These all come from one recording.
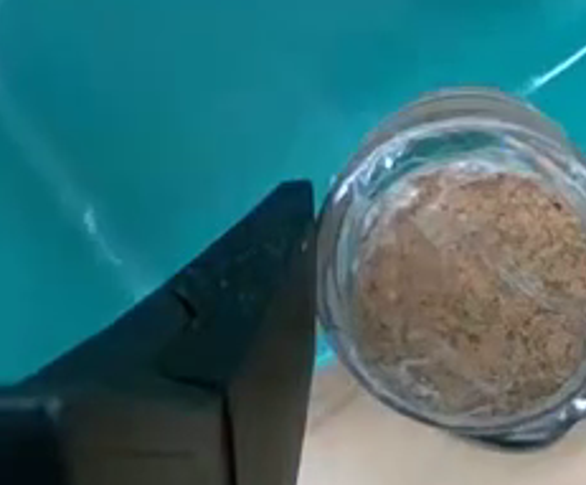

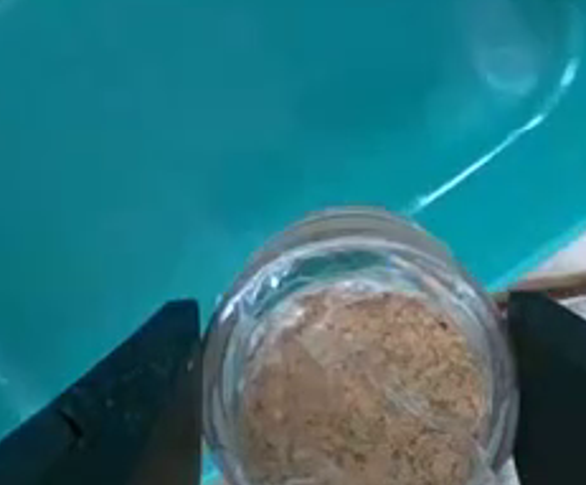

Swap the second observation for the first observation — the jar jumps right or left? right
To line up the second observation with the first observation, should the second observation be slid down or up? up
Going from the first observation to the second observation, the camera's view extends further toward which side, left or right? right
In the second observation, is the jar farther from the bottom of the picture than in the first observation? no
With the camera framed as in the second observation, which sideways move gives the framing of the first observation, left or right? left
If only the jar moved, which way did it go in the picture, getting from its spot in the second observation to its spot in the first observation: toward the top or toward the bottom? toward the top
